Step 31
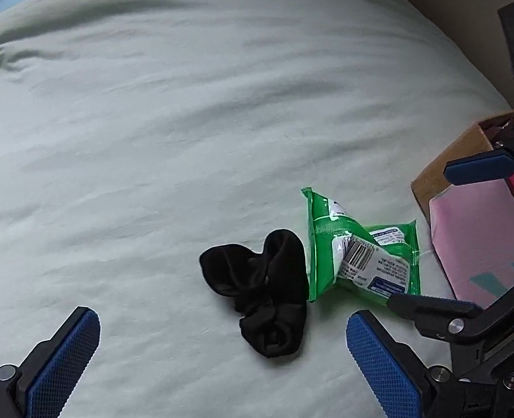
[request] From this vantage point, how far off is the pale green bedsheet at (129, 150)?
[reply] It's 218 mm away.
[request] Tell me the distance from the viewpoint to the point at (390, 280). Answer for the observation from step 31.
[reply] I'd estimate 183 mm.
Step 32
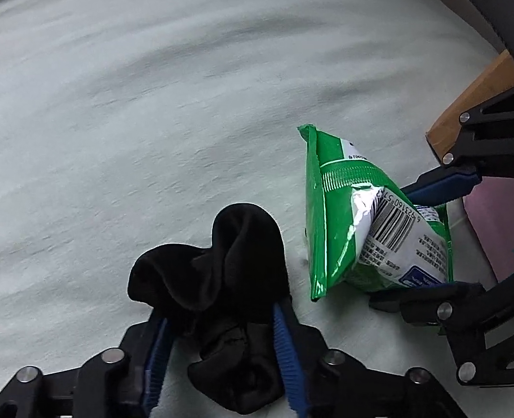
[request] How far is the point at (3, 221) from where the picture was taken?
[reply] Maybe 104 mm.
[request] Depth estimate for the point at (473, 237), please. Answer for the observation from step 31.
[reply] That's 194 mm.
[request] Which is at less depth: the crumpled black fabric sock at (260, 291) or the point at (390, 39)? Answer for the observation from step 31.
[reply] Closer: the crumpled black fabric sock at (260, 291)
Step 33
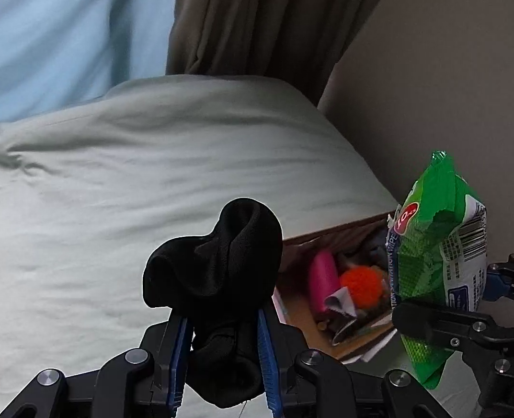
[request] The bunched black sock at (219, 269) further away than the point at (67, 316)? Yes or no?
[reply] No.
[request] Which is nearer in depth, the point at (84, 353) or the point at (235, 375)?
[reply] Closer: the point at (235, 375)
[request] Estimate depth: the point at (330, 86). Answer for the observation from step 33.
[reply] About 952 mm.
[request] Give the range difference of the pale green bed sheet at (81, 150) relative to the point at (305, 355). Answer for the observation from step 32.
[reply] 47 mm more distance.
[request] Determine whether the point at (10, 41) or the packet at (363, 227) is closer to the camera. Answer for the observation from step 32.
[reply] the packet at (363, 227)
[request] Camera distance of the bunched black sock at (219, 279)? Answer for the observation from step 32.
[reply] The bunched black sock at (219, 279) sits about 106 mm away.
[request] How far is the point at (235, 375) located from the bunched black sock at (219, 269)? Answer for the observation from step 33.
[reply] It's about 43 mm.
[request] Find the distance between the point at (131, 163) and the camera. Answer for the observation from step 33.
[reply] Estimated at 524 mm.
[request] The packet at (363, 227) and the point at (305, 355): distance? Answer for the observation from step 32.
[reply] About 48 mm, straight-line.
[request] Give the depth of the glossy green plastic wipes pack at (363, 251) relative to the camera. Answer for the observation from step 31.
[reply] Its depth is about 177 mm.
